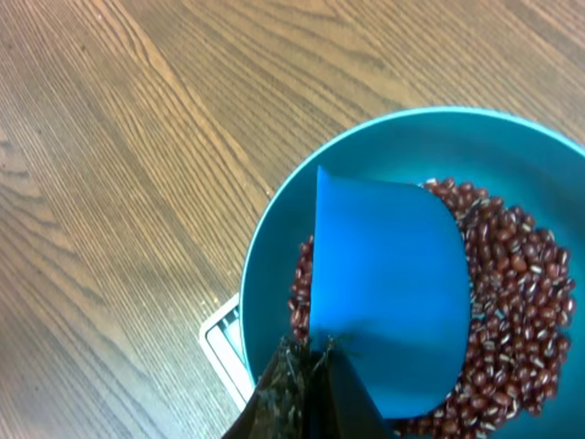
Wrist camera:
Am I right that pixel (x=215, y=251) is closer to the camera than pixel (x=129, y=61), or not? yep
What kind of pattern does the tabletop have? It has a brown wood-grain pattern with fine streaks.
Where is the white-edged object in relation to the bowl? It is at the lower left of the bowl, partly hidden by the bowl's edge.
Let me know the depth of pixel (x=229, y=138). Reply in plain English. The depth of pixel (x=229, y=138) is 30.6 cm.
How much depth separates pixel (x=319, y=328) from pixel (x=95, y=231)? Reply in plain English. Taking pixel (x=319, y=328) as the reference, pixel (x=95, y=231) is farther away by 23.5 cm.
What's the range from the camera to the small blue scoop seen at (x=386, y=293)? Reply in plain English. The depth of the small blue scoop seen at (x=386, y=293) is 10.8 cm.
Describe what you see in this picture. A teal bowl holding small, dark reddish-brown beans sits on a surface that looks like wood. A bright blue, scoop-like piece reaches into the bowl over the beans, with something dark at its lower end. Part of a white-edged object shows beside the bowl.
